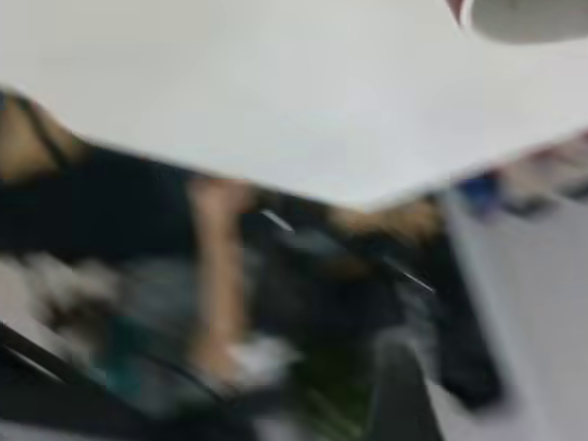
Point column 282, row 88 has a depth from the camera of 16.0 in.
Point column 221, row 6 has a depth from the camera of 12.0 in.
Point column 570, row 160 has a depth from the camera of 56.6 in.
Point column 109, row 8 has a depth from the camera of 11.3 in.
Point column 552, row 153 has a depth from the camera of 57.5 in.
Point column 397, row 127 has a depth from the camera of 20.8 in.
